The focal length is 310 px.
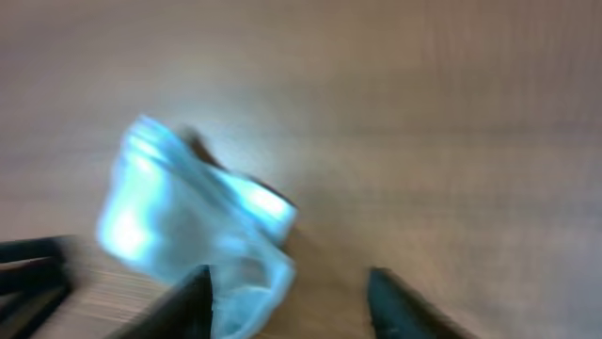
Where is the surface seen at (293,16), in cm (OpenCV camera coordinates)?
(-0.3, -11.9, 23.9)

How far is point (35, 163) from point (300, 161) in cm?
31.5

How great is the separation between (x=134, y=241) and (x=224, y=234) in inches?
3.00

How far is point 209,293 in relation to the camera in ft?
0.288

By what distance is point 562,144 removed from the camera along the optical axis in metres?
0.166

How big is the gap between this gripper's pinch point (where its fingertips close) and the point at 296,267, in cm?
12.2

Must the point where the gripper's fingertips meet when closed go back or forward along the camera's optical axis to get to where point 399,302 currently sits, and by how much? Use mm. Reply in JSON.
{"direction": "back", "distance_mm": 25}

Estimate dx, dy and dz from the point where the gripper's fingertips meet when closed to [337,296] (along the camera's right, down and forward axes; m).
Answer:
(0.026, 0.049, 0.105)

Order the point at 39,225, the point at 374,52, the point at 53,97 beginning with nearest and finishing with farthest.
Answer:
the point at 374,52
the point at 39,225
the point at 53,97

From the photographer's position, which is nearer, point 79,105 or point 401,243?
point 401,243

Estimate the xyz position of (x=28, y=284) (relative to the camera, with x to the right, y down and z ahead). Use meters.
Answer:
(-0.107, 0.046, 0.120)

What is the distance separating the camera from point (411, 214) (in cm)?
19.0

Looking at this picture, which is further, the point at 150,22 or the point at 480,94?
the point at 150,22

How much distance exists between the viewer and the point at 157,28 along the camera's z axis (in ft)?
0.960

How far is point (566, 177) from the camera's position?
164 millimetres

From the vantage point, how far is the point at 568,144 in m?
0.166

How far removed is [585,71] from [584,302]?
0.405ft

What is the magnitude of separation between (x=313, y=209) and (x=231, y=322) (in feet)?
0.323

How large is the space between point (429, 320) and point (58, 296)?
0.144 metres

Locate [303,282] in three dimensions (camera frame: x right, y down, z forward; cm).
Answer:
(0.4, 7.8, 20.9)

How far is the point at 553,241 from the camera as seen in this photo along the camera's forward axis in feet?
0.533

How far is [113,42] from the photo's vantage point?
0.314 meters

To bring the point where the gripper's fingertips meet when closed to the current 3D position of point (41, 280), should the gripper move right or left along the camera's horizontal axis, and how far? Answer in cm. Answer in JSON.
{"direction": "left", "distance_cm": 10.4}

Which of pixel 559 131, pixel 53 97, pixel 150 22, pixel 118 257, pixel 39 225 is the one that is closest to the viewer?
pixel 559 131

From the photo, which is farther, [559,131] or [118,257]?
[118,257]

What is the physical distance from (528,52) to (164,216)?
265 millimetres

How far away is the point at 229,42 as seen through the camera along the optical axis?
10.18 inches
